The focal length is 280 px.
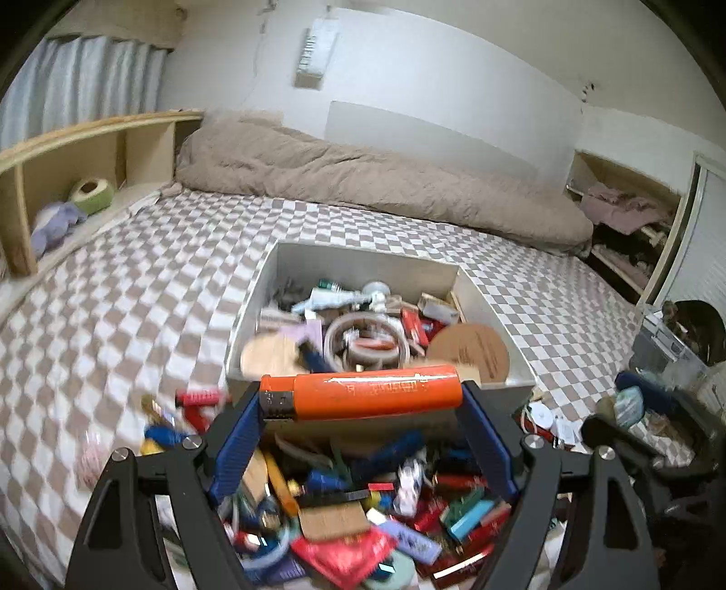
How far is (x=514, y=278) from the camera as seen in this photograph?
75.5 centimetres

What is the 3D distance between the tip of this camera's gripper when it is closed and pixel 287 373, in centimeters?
12.5

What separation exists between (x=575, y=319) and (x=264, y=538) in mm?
859

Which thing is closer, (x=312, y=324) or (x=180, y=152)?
(x=312, y=324)

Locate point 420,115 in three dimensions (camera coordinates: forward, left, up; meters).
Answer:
(1.046, -0.280, 0.907)

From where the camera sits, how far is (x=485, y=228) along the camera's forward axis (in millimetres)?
1030

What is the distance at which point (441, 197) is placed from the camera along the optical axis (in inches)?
38.12

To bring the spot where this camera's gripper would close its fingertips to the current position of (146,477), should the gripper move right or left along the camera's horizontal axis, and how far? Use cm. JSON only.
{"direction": "left", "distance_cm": 6.2}

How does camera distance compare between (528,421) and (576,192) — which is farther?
(576,192)

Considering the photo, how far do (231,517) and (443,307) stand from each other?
1.215 feet

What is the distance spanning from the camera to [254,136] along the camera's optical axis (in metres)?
0.835

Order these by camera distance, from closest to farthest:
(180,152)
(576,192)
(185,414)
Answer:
(185,414)
(180,152)
(576,192)

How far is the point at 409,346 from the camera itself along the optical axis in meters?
0.299

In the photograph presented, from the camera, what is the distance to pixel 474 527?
199 millimetres

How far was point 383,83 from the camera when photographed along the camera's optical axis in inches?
36.99

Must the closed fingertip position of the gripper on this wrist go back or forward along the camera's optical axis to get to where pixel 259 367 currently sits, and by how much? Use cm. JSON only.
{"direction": "forward", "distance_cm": 10.1}

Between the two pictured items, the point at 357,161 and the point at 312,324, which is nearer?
the point at 312,324

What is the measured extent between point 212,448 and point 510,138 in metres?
1.631

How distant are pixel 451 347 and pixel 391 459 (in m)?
0.138

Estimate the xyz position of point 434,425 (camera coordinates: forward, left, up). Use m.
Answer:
(0.263, -0.076, -0.118)

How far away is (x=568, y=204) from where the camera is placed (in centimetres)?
108.2

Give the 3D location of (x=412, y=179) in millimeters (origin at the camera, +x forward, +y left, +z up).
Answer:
(991, -203, 515)

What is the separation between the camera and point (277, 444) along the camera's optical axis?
242mm

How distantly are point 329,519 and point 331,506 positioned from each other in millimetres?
14

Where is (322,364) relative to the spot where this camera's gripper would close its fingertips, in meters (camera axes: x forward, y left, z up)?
(0.117, 0.033, -0.013)

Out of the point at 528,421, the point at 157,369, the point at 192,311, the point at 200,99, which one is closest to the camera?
the point at 157,369

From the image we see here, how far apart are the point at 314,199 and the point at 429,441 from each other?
88.9 cm
